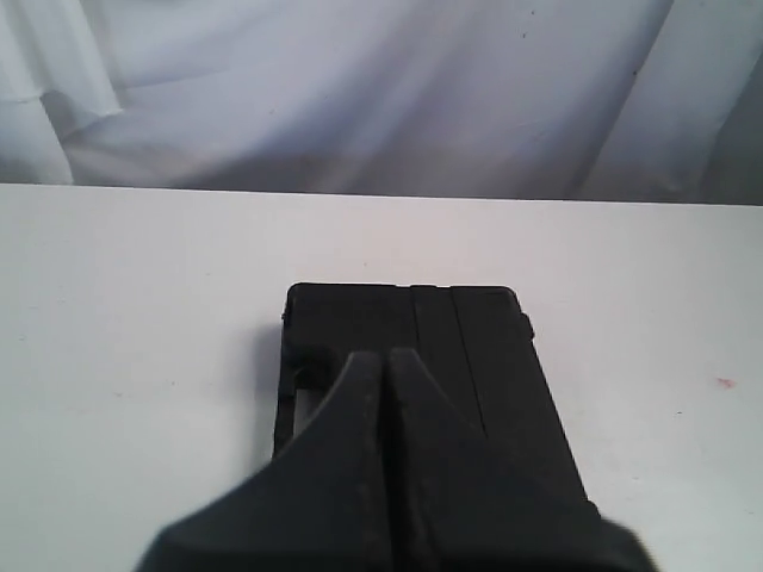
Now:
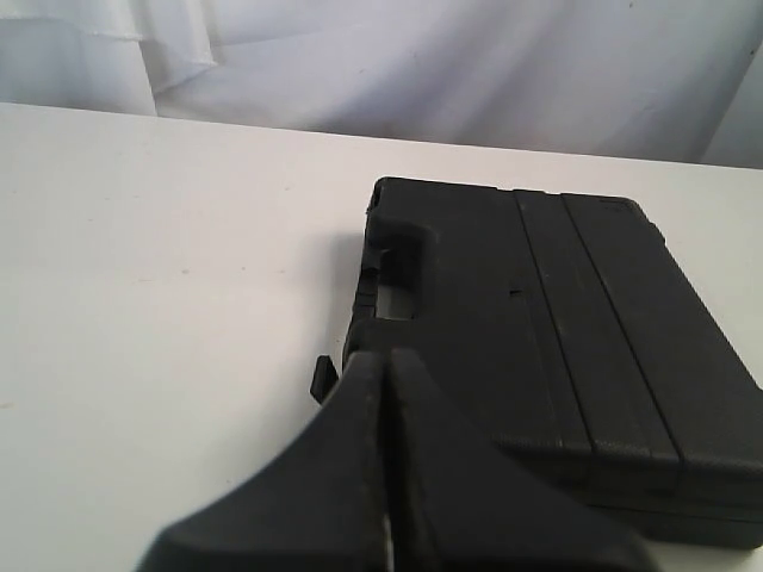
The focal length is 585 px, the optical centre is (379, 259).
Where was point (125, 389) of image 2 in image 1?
[81, 537]
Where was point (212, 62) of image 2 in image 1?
[118, 109]
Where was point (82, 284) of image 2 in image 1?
[25, 421]
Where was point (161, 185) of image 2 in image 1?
[84, 283]
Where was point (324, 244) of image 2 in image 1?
[246, 342]
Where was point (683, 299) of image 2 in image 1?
[540, 409]
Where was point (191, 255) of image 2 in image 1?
[123, 372]
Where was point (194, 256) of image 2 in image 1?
[126, 373]
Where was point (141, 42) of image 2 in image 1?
[42, 97]
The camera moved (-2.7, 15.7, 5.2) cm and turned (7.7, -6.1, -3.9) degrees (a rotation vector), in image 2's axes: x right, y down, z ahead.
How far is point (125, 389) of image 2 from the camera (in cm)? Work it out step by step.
Match in image 1: (81, 537)
Lens distortion: small
With the camera's turn undone = (81, 537) rotated by (-7.7, 6.1, 3.9) degrees = (117, 603)
Shift in y = 603 - 389 = 214 px
Pixels from centre = 603 - 259 = 344 px
Depth = (focal length · move down - pixels from centre · move ahead) / shift = (585 · 15.7 - 344 · 5.2) / 214 = (9184.5 - 1788.8) / 214 = 7395.7 / 214 = 34.6 cm
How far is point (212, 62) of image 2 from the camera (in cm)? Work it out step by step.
Match in image 1: (118, 109)
Lens distortion: small
With the camera's turn undone = (118, 109) rotated by (-7.7, 6.1, 3.9) degrees = (203, 181)
Shift in y = 181 - 62 = 119 px
Pixels from centre = 181 - 259 = -78 px
Depth = (focal length · move down - pixels from centre · move ahead) / shift = (585 · 15.7 - (-78) · 5.2) / 119 = (9184.5 - (-405.6)) / 119 = 9590.1 / 119 = 80.6 cm
